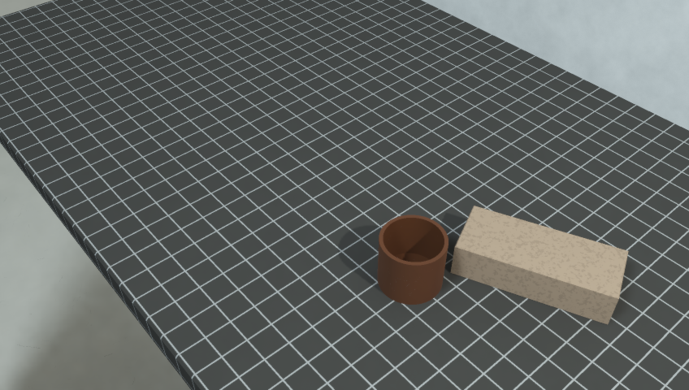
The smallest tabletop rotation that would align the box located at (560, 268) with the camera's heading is 65°.
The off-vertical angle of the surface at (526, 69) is 90°.
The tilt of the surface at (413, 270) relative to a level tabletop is 90°.
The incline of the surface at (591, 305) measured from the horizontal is 90°.
